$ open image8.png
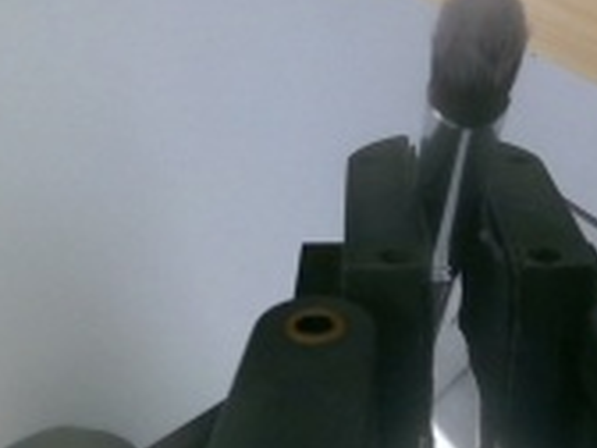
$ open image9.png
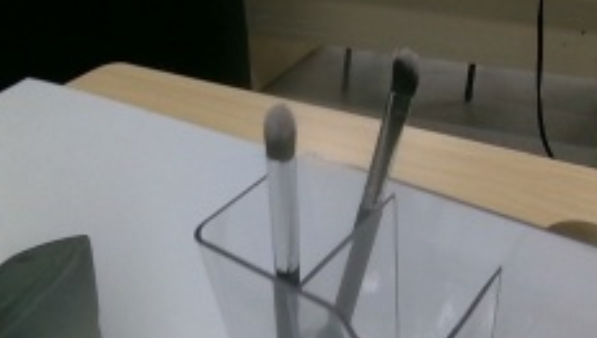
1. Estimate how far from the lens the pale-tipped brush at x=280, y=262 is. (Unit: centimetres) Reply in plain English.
Looking through the camera, the pale-tipped brush at x=280, y=262 is about 16.4 cm away.
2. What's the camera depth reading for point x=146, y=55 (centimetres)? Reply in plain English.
The distance from the camera to point x=146, y=55 comes out to 120.6 cm.
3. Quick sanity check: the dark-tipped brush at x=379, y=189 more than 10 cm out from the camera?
yes
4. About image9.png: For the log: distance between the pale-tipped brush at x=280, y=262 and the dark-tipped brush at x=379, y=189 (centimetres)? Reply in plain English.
The Euclidean distance from the pale-tipped brush at x=280, y=262 to the dark-tipped brush at x=379, y=189 measures 4.9 cm.
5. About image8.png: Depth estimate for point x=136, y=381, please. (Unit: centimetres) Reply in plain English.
The z-distance from the camera to point x=136, y=381 is 26.9 cm.
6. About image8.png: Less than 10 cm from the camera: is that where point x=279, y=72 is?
no
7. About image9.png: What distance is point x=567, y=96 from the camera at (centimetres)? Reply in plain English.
The range from the camera to point x=567, y=96 is 176.0 cm.
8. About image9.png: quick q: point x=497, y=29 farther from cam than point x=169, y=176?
yes
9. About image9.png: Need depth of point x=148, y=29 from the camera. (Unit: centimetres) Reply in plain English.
Point x=148, y=29 sits 119.3 cm from the camera.
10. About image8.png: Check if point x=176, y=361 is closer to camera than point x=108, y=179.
yes
